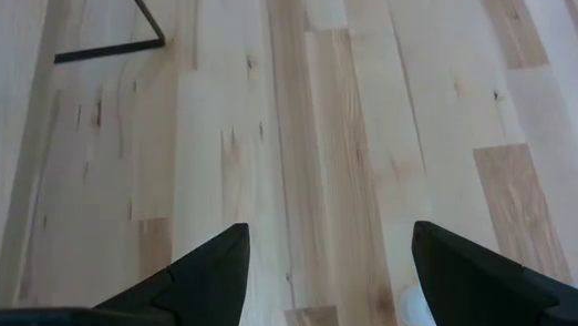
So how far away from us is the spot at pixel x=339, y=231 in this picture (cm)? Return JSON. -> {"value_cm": 29.3}
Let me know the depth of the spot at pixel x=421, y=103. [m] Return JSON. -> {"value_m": 0.329}
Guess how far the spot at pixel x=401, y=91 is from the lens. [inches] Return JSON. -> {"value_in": 13.2}
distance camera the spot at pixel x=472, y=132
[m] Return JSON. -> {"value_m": 0.313}
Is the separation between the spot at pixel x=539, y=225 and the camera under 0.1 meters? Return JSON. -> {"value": false}
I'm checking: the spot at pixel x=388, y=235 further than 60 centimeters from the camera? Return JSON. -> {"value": false}
